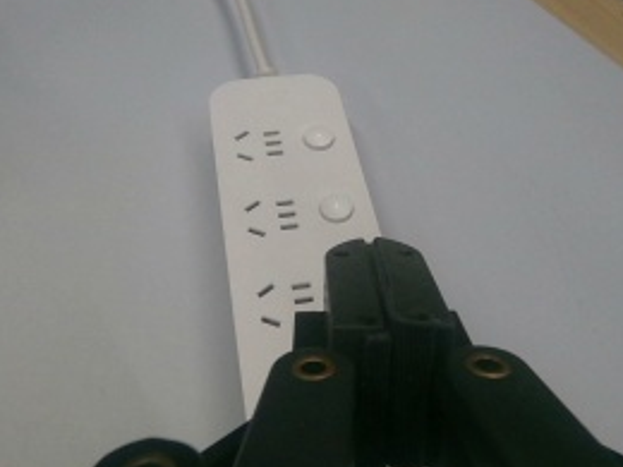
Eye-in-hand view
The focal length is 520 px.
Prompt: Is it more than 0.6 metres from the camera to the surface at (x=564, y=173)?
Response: no

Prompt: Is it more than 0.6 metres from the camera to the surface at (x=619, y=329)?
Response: no

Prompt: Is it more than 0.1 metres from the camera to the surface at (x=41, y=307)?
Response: yes

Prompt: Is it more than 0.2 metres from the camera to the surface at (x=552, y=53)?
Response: yes

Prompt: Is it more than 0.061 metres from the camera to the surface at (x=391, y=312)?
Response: yes

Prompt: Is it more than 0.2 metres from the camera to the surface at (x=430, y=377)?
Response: no

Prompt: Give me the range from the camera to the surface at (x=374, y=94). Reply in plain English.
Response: Somewhere near 0.316 metres.

